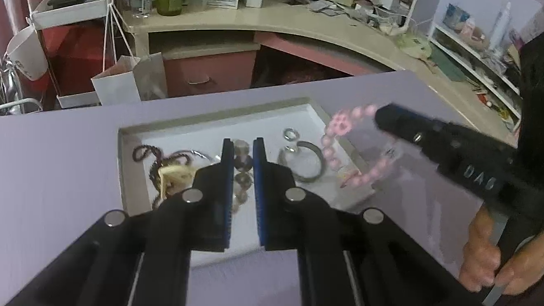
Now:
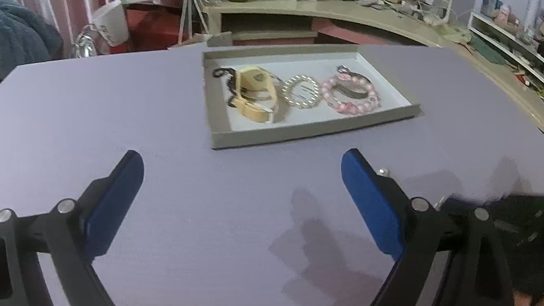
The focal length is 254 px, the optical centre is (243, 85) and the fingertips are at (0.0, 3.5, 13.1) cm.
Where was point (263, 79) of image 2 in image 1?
[191, 177]
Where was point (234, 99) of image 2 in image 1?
[158, 201]
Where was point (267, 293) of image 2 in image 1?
out of view
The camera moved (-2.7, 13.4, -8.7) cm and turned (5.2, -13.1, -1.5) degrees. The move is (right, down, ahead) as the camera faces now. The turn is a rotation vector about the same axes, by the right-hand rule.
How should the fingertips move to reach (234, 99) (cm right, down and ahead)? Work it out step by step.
In image 1: (158, 201)
Lens distortion: too large to triangulate
Depth ~ 31.8 cm
Right of the camera = (x - centre x) * depth / focal length = (234 - 243) * 31.8 / 254 = -1.1 cm
Down from the camera = (y - centre y) * depth / focal length = (99 - 85) * 31.8 / 254 = 1.8 cm
From the fingertips = (right, down, depth) - fingertips = (-1.1, 1.8, 31.8) - (0.0, 3.5, 13.1) = (-1.1, -1.7, 18.7) cm
Between the fingers? no
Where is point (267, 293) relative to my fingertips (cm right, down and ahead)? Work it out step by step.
In image 1: out of view, so can't triangulate
Depth ~ 14.4 cm
Right of the camera ~ 1.9 cm
Down from the camera ~ 15.9 cm
From the fingertips = (right, down, depth) - fingertips = (1.9, 15.9, 14.4) - (0.0, 3.5, 13.1) = (1.9, 12.4, 1.3) cm
Between the fingers? no
